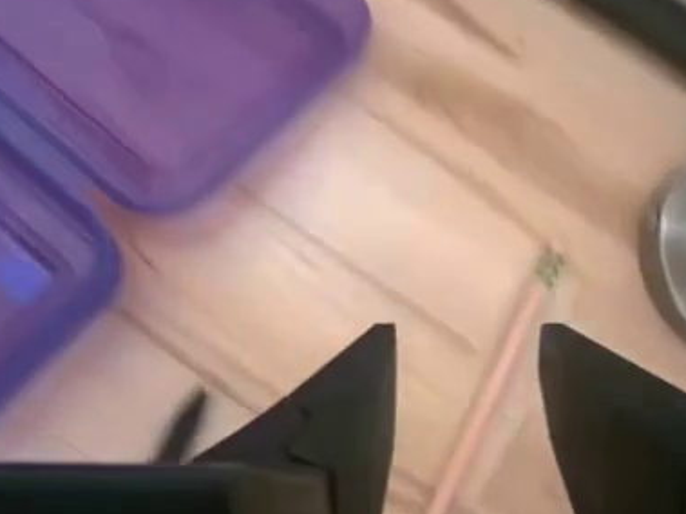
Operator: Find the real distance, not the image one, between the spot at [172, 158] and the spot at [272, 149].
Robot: 4.1 cm
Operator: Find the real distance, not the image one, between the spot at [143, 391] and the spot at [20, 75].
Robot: 14.1 cm
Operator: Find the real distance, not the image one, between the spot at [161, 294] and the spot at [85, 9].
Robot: 13.5 cm
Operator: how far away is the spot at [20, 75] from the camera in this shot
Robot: 25.8 cm
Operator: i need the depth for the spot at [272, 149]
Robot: 26.1 cm
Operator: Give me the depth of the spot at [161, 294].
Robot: 24.8 cm
